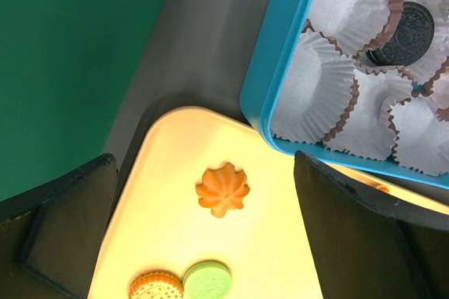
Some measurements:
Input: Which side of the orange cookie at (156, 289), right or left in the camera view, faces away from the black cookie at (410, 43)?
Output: left
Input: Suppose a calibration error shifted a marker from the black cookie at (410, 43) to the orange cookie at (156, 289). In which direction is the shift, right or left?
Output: left
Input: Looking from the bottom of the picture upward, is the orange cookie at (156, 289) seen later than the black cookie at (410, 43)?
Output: no
